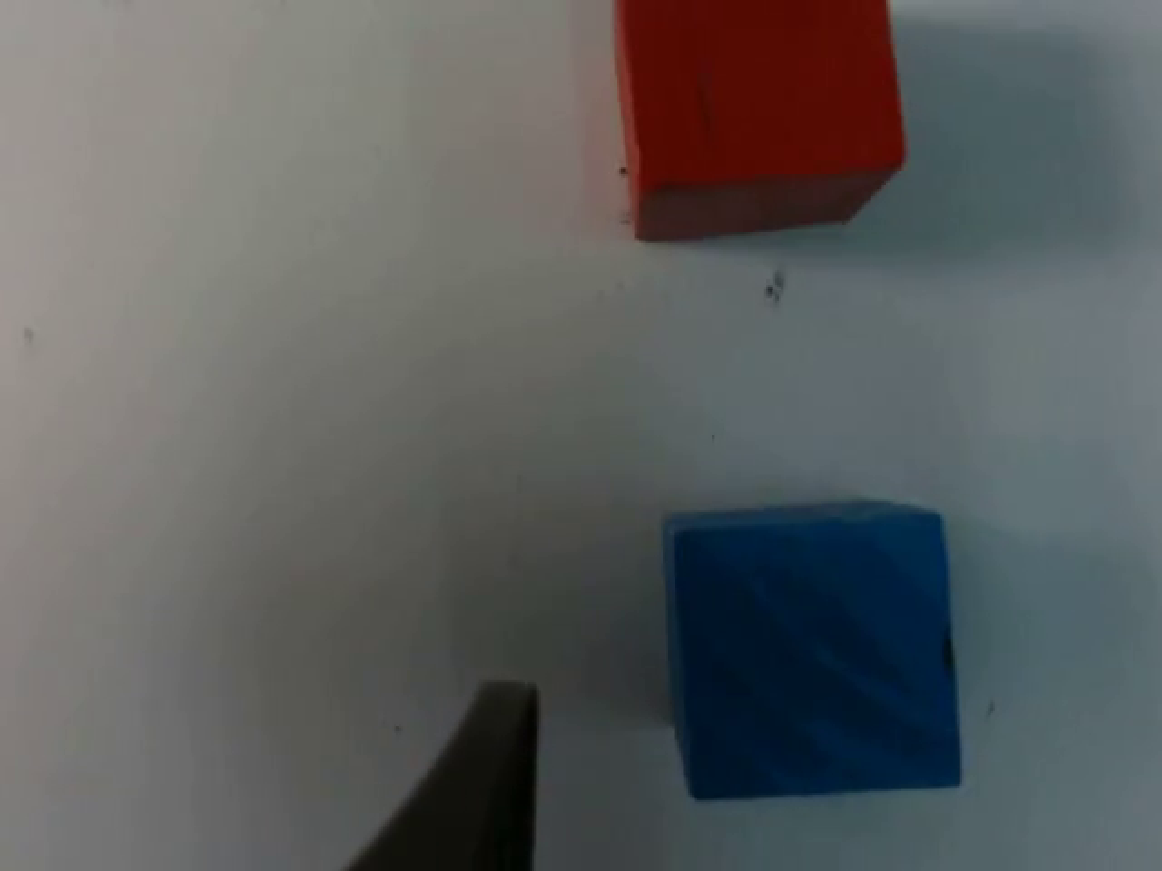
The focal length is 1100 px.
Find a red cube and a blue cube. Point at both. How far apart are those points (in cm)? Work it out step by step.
Red cube: pixel (759, 104), depth ≈ 21.4 cm
Blue cube: pixel (812, 670), depth ≈ 20.5 cm
Difference across the image ≈ 10.8 cm
Depth difference = 21.4 − 20.5 = 0.9 cm
Straight-line distance = √(difference across the image² + depth difference²) = √(10.8² + 0.9²) = 10.8 cm
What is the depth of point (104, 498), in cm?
26.4
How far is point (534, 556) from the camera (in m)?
0.26
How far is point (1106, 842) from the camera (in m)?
0.25
